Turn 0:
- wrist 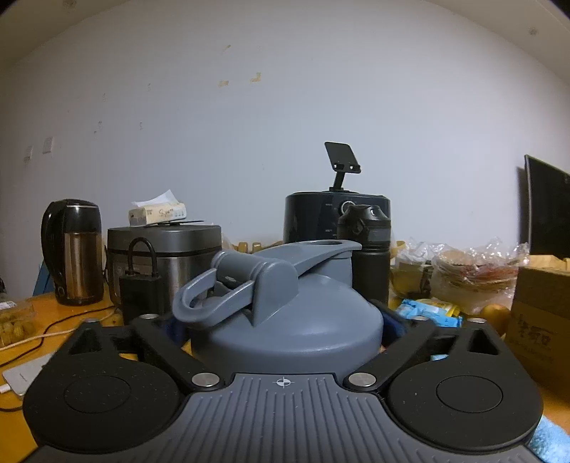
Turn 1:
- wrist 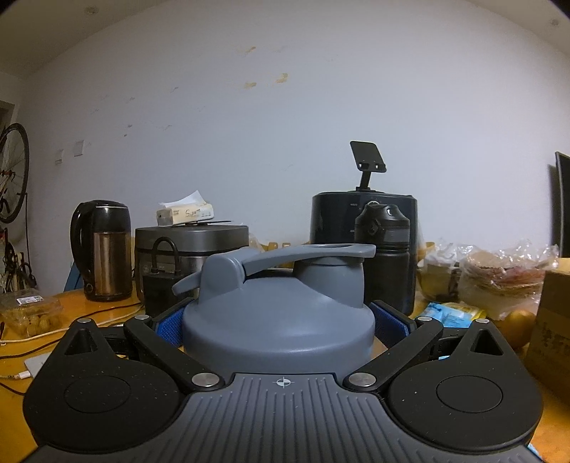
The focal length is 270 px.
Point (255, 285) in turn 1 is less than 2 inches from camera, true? No
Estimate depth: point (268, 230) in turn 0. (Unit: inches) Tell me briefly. Estimated at 39.9 inches.
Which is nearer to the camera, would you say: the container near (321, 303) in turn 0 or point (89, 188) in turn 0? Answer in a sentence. The container near (321, 303) in turn 0 is nearer the lens.
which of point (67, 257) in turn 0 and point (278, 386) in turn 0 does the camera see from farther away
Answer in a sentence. Point (67, 257) in turn 0 is further away.
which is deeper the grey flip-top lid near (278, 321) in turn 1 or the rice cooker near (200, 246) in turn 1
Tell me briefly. Looks like the rice cooker.
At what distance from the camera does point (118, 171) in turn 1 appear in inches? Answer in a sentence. The depth is 44.0 inches.
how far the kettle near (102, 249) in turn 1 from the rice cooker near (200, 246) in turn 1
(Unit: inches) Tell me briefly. 12.6 inches or so.
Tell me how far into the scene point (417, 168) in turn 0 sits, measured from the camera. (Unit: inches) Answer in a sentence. That's 39.3 inches.
